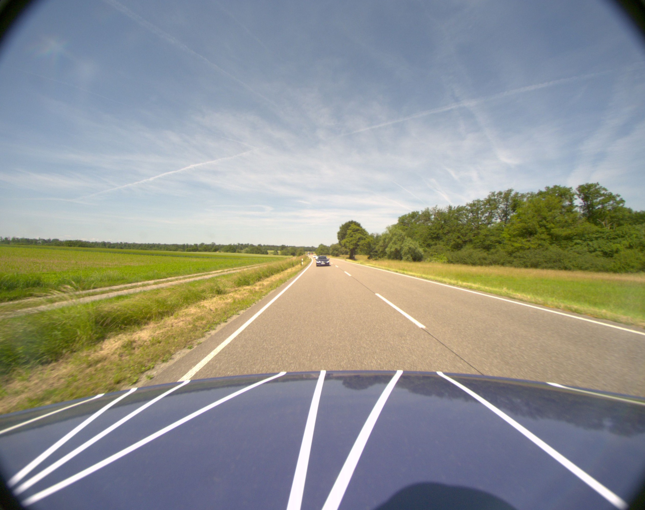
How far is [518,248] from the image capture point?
50.1 metres

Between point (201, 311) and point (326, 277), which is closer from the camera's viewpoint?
point (201, 311)

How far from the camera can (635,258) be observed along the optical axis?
35075mm

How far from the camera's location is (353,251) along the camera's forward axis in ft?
245

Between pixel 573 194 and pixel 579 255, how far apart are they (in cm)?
2072

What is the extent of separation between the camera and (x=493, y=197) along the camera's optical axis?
2644 inches

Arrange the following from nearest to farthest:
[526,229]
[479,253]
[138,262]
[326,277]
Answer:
[326,277]
[138,262]
[526,229]
[479,253]

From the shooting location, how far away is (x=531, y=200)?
5093 cm

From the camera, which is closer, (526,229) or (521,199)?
(526,229)

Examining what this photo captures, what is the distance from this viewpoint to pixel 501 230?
202ft

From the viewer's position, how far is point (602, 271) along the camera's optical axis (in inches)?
1458

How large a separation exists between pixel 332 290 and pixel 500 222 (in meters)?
71.6

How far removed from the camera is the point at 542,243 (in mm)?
46715

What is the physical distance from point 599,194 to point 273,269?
76549mm

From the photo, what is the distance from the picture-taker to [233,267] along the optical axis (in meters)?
28.5

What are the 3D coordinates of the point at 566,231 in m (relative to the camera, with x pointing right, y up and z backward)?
(48.46, 5.23, -45.14)

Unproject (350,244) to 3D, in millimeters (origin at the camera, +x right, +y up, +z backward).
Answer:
(8214, 3912, -70252)

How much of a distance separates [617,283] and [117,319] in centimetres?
3509

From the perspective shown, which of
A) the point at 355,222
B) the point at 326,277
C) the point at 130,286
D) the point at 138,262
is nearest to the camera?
the point at 130,286

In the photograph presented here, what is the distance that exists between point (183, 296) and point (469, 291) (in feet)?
36.5

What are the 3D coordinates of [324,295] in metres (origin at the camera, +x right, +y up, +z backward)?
(0.03, -1.58, -9.52)

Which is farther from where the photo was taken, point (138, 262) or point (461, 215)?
point (461, 215)

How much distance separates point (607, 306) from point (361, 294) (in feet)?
41.4
